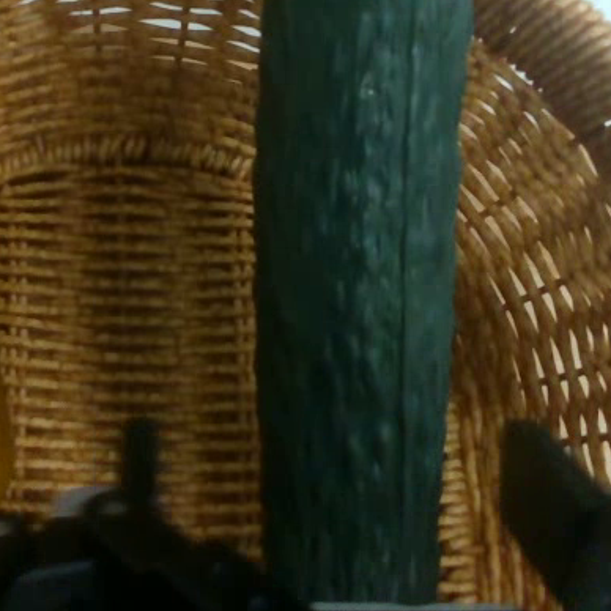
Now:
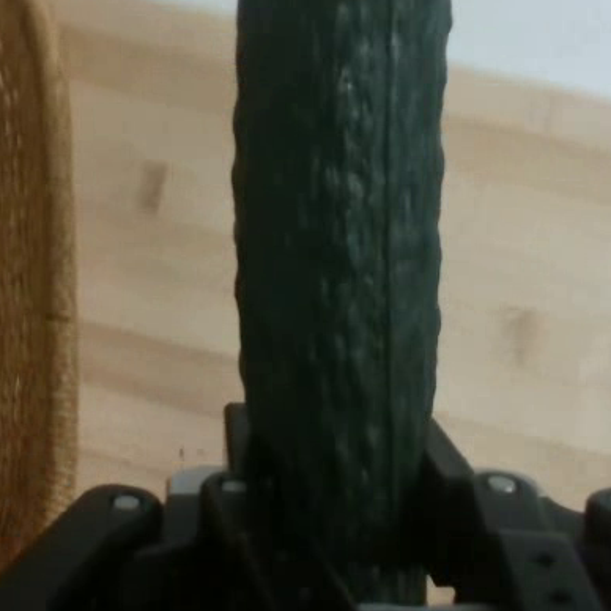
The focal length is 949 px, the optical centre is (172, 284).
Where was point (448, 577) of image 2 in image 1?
moved
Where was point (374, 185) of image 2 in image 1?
moved
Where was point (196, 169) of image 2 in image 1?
out of view
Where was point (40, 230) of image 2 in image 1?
out of view
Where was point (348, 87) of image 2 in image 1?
moved
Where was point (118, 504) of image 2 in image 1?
on the gripper
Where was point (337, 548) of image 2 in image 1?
moved
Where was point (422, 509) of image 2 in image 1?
moved
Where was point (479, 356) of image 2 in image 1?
out of view
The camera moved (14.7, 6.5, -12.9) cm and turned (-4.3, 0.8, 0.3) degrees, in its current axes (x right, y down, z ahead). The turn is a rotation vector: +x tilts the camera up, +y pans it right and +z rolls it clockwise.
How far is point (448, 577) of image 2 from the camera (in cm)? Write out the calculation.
Same point in image 1: it moved, so can't triangulate
Estimated depth ~ 14.1 cm
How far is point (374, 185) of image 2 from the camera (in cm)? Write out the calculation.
Same point in image 1: it moved, so can't triangulate
Estimated depth ~ 13.6 cm
